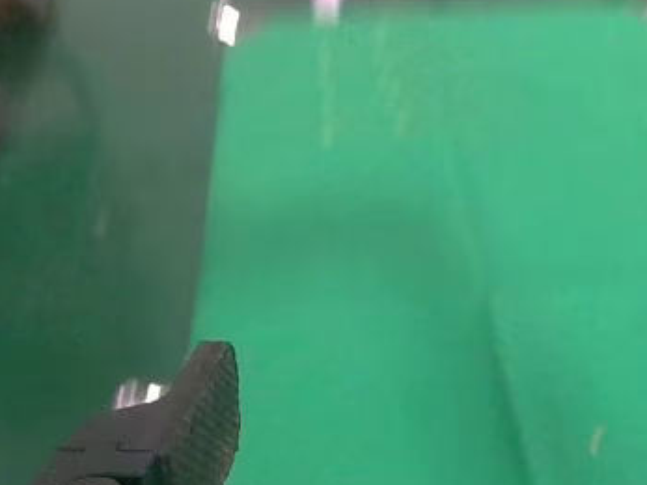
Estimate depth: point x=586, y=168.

Point x=586, y=168 has a depth from the camera of 35.5 inches.

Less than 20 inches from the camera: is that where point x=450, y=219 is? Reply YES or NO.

NO.

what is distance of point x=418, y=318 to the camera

From the viewpoint of this photo, point x=418, y=318 is 31.1 inches away.

